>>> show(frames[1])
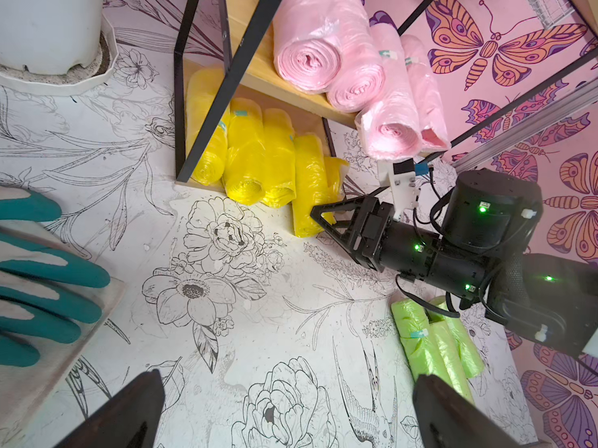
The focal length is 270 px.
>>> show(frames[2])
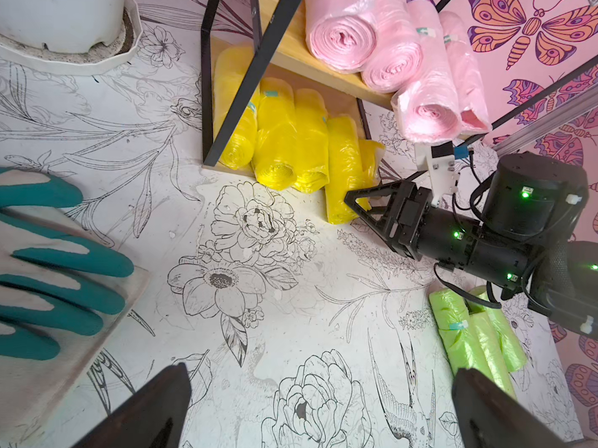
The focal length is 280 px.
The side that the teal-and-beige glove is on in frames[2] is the left.
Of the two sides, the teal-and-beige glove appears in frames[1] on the left.
